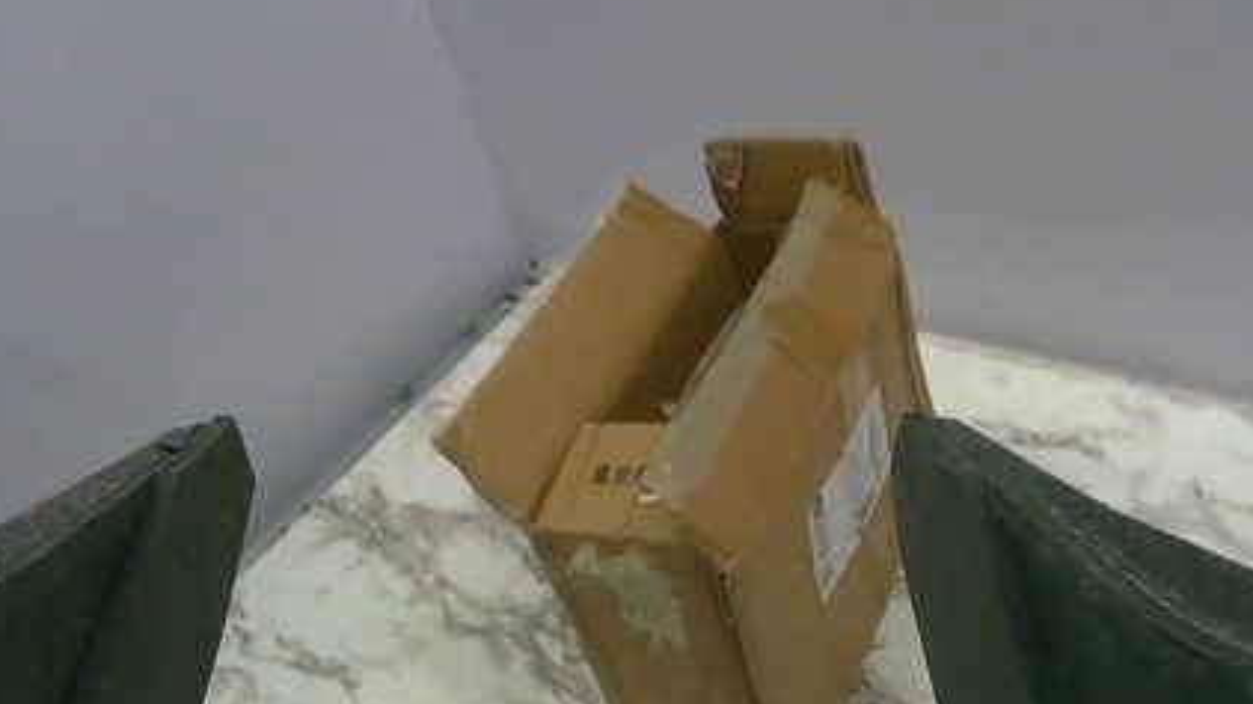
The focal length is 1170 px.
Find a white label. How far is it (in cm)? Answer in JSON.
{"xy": [847, 500], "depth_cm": 68.4}
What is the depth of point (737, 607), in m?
0.599
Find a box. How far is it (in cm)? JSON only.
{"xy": [681, 426], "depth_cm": 59.5}
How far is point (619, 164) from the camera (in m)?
1.097
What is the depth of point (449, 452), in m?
0.648
